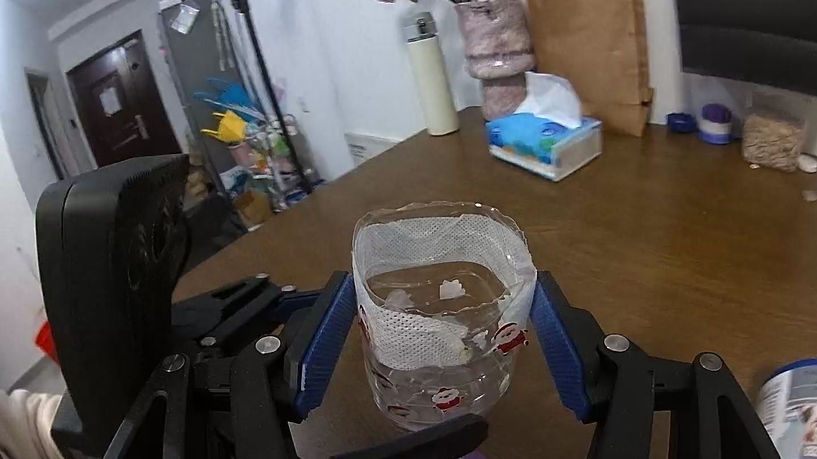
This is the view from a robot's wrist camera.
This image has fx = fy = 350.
If the image were rotated by four quarter turns, would the brown bag at pixel [589, 37] sit on the right or left?
(A) right (B) left
Answer: A
Would cropping away the right half of this picture keep the tissue box at pixel [552, 149] in view?
(A) yes (B) no
Answer: B
To centre the tissue box at pixel [552, 149], which direction would be counterproductive to pan, left or right?
(A) right (B) left
Answer: B
Dragging the brown bag at pixel [589, 37] to the left in the image: toward the centre or away from the centre?
(A) toward the centre (B) away from the centre
Answer: A
